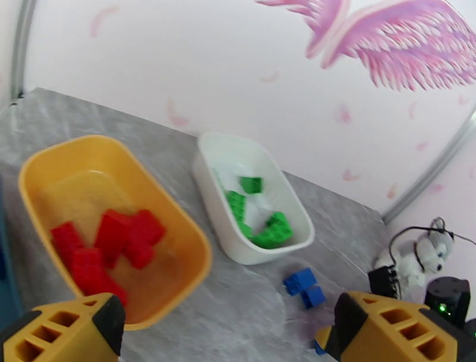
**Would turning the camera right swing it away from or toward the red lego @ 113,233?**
Away from.

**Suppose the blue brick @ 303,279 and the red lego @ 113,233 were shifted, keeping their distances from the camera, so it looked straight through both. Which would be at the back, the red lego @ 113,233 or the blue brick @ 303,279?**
The blue brick.

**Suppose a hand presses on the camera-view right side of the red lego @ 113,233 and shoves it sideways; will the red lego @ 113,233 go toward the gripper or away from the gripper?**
Away from the gripper.

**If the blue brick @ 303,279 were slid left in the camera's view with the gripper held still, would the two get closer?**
Yes.

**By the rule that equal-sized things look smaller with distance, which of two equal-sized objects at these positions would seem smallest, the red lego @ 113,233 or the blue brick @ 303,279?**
The blue brick.

